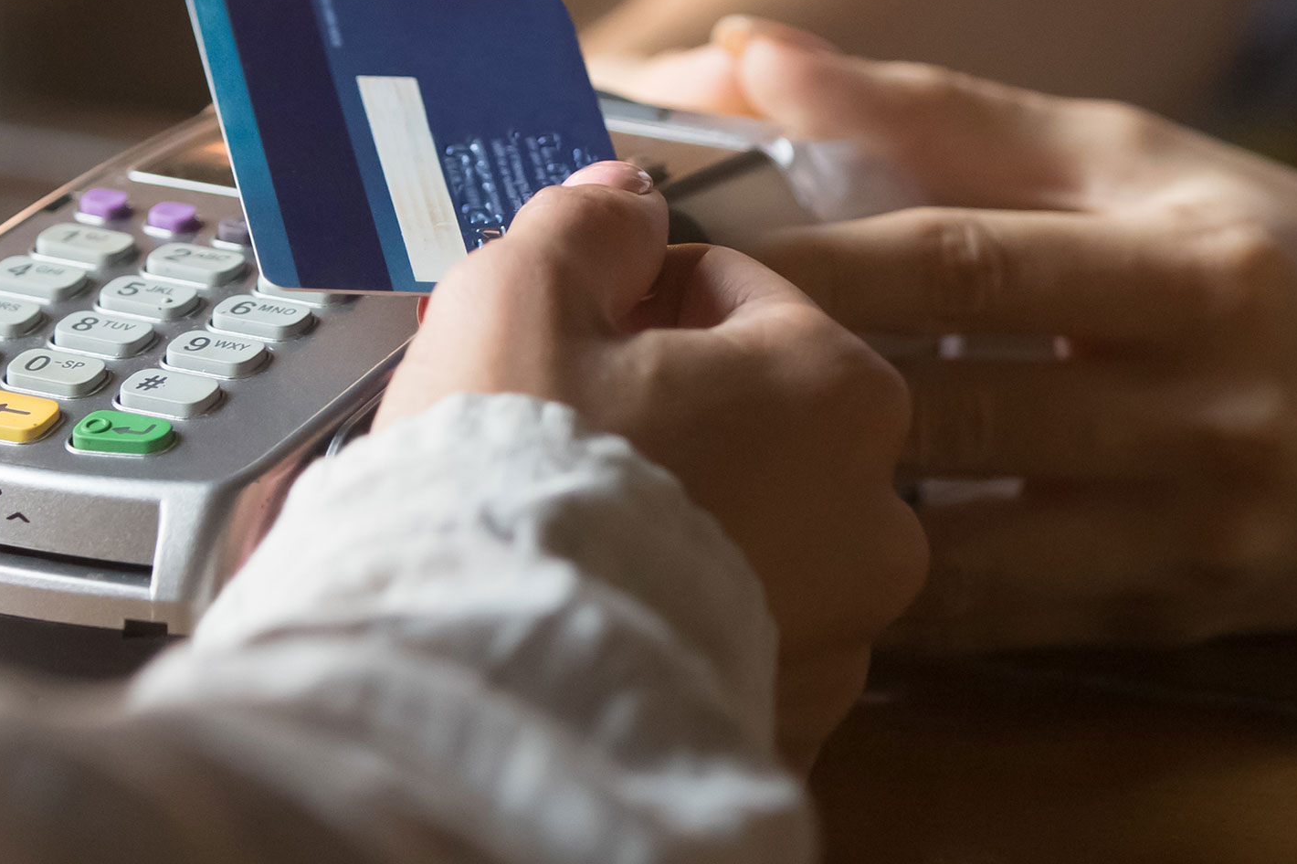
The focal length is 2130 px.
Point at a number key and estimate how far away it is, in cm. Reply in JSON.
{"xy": [218, 355], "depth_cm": 35.8}
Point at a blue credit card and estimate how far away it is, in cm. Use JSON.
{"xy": [391, 121], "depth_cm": 38.9}
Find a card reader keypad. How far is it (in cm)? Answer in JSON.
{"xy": [99, 340], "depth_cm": 36.5}
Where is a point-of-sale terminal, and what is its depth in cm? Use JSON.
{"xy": [120, 404], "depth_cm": 34.8}
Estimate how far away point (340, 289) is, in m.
0.366
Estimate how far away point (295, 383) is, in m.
0.353
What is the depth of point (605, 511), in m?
0.283
